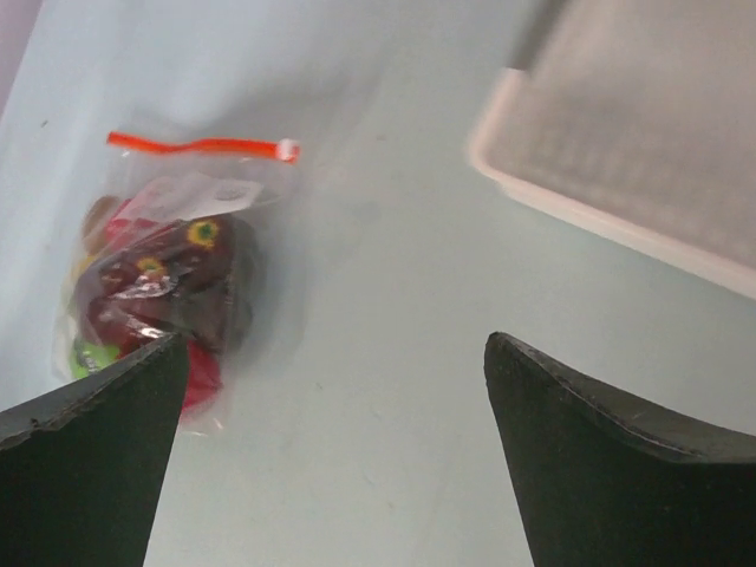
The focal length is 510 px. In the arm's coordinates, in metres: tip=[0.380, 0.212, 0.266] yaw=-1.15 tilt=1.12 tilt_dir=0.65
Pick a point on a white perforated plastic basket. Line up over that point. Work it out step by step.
White perforated plastic basket: at (655, 135)
Spot straight below the gripper: (480, 364)
Offset right in the picture ≈ 0.124 m
Offset up in the picture ≈ 0.149 m
Picture right, in the arm's axes = (cos(yaw), sin(yaw)) = (cos(-1.15), sin(-1.15)) = (0.408, -0.913)
Picture up, in the arm's axes = (-sin(yaw), cos(yaw)) = (0.913, 0.408)
Move = offset right · picture right + offset up · picture up = 0.124 · (0.408, -0.913) + 0.149 · (0.913, 0.408) = (0.187, -0.052) m
New position = tip + move = (0.380, 0.212) + (0.187, -0.052) = (0.567, 0.160) m
Length of the move = √(0.187² + (-0.052)²) = 0.194 m
Lined up before moving (within 0.02 m)? 0.194 ≥ 0.02, so no
